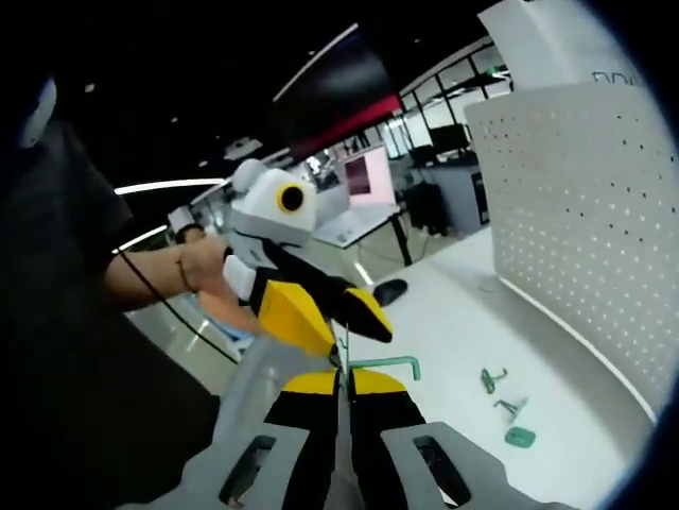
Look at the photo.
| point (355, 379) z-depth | 0.3 feet |
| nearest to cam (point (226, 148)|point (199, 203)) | point (226, 148) |
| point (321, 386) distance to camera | 0.3 feet |
